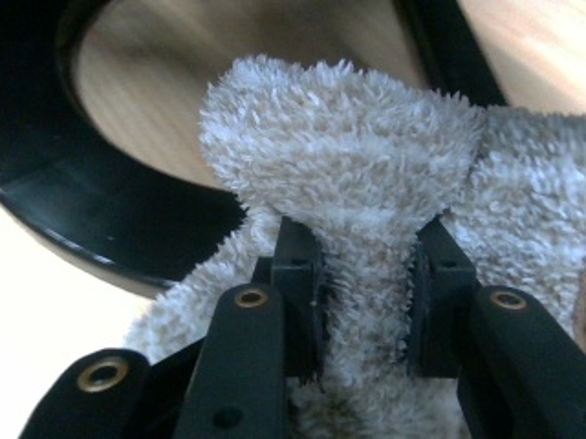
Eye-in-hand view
Estimate the camera's range to the fluffy beige terry cloth seen at (359, 145). Give it in centimeters. -> Approximately 9.1 cm.
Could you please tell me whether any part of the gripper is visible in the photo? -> Yes, the gripper's black jaws are visible.
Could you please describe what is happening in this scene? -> The black jaws of a gripper are on either side of a bunched-up section of fluffy, light beige or greyish cloth. Behind it is a glossy black object with a curved, ring-like edge, and a light wood-like surface is visible in the background.
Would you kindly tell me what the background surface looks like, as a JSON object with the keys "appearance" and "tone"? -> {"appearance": "wood-like", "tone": "light brown"}
